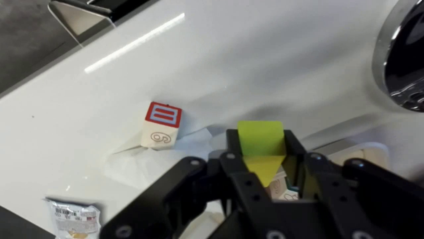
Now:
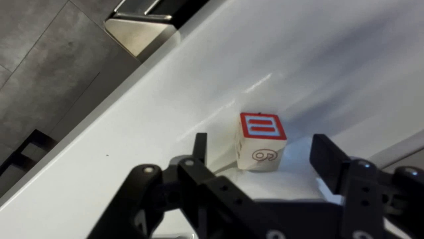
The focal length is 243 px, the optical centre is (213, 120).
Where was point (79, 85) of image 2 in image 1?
[41, 50]
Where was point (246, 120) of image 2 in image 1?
[153, 108]
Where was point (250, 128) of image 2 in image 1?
[153, 115]
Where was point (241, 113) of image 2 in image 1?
[152, 102]
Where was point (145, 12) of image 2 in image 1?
[88, 2]
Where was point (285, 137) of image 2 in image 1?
[178, 126]
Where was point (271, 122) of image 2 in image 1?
[173, 113]
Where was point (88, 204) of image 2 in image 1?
[11, 160]
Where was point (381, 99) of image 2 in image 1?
[262, 112]
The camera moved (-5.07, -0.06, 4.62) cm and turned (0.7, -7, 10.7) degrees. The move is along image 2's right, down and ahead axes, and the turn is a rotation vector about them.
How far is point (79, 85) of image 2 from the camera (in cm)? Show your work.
In image 1: (41, 50)
Lens distortion: small
Corrected for the turn = (41, 50) rotated by (-0.7, 7, -10.7) degrees = (74, 86)
Shift in x = 74 - 79 = -5 px, too small to triangulate
Depth ~ 111.9 cm
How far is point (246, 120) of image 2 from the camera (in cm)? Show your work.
In image 1: (153, 108)
Lens distortion: small
Corrected for the turn = (153, 108) rotated by (-0.7, 7, -10.7) degrees = (183, 120)
Shift in x = 183 - 246 = -63 px
Pixels from centre = 183 - 213 = -30 px
Depth = (focal length * move right - pixels from centre * move ahead) / shift = (243 * (-5.07) - (-30) * 4.62) / (-63) = (-1232.01 - (-138.6)) / (-63) = -1093.41 / (-63) = 17.4 cm
